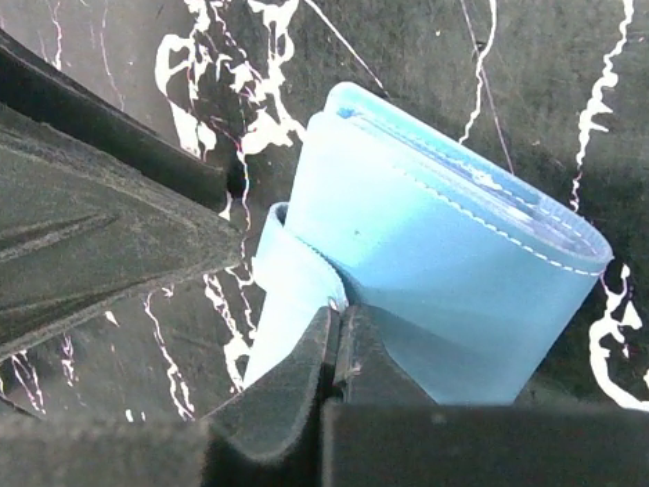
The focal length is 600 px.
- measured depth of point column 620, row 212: 13 centimeters
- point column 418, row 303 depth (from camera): 13 centimeters
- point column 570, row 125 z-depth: 13 centimeters
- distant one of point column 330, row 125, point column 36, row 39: point column 36, row 39
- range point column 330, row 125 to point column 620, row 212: 7 centimeters
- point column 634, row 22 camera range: 11 centimeters
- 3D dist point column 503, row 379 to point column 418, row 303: 3 centimeters
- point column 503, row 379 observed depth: 13 centimeters
